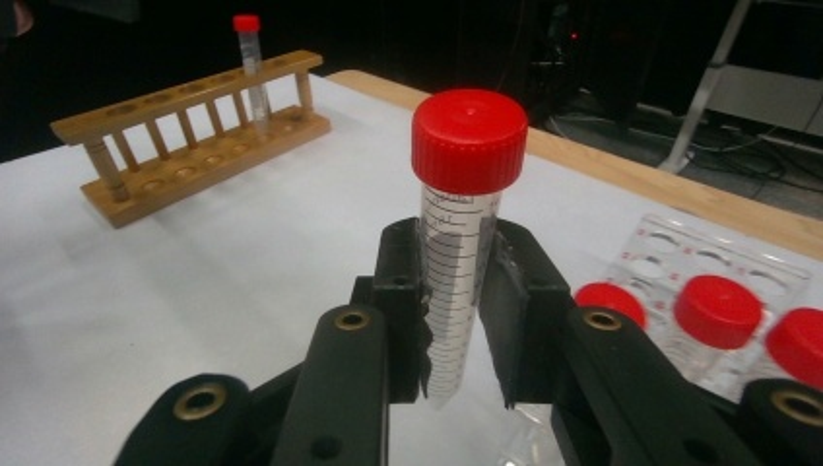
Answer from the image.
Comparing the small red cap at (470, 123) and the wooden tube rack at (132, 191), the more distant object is the wooden tube rack.
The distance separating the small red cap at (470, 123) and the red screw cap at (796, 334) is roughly 12cm.
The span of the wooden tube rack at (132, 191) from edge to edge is 9cm.
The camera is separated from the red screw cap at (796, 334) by 11cm.
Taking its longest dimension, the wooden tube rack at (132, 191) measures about 22cm.
